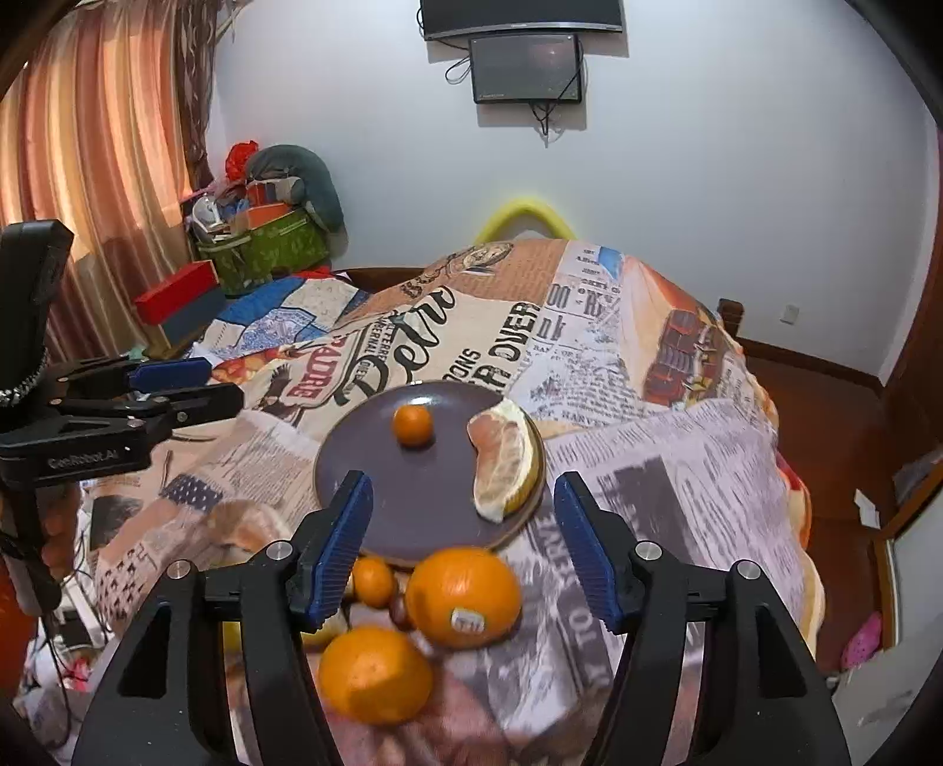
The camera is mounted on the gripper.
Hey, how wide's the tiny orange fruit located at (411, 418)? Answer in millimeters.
Roughly 36mm
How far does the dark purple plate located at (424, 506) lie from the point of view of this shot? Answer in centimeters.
Roughly 27.6cm
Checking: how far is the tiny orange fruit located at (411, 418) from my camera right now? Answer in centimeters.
Roughly 31.5cm
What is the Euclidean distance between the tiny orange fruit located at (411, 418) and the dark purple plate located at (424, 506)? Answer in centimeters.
Roughly 7.8cm
